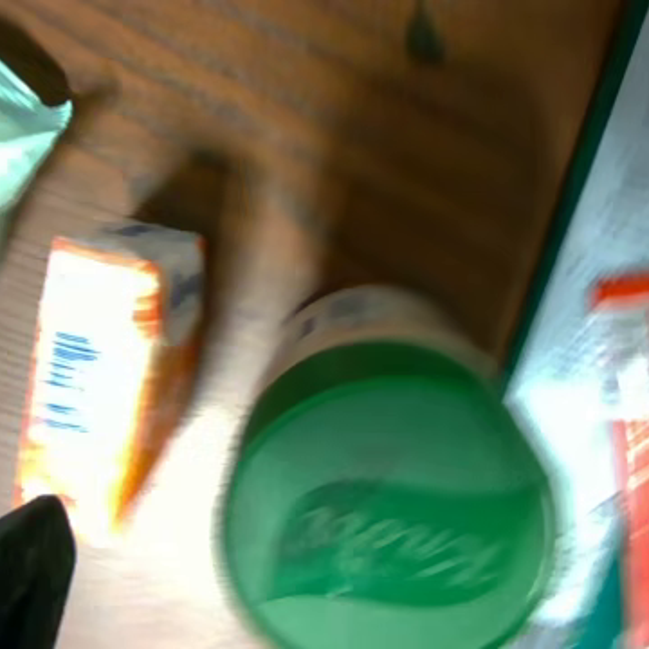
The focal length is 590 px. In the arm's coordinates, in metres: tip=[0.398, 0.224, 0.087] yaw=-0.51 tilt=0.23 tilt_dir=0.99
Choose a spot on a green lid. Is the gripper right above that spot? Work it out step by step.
Green lid: at (386, 534)
Where the gripper would land: (345, 515)
Gap right in the image ≈ 0.007 m
Gap up in the image ≈ -0.004 m
Image right, in the arm's axes = (cos(yaw), sin(yaw)) = (cos(-0.51), sin(-0.51)) = (0.873, -0.488)
Image up, in the arm's axes = (-sin(yaw), cos(yaw)) = (0.488, 0.873)
Move = gap right × image right + gap up × image up = 0.007 × (0.873, -0.488) + (-0.004) × (0.488, 0.873) = (0.004, -0.007) m
New position = tip + move = (0.398, 0.224) + (0.004, -0.007) = (0.402, 0.217) m
Distance to move = √(0.004² + (-0.007)²) = 0.008 m
Lined up (within 0.02 m)? 0.008 < 0.02, so yes
